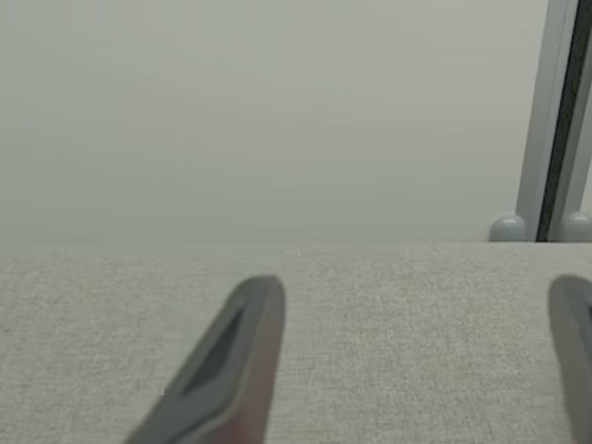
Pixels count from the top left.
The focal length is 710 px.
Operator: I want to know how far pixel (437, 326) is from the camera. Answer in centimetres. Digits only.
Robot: 32.6
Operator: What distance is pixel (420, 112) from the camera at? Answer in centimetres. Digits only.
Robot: 66.9
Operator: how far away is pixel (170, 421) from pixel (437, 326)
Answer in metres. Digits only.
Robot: 0.260
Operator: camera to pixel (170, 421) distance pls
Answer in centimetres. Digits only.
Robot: 8.0
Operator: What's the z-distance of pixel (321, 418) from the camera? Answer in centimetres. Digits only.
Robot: 27.0
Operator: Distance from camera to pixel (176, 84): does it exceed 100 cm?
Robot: No
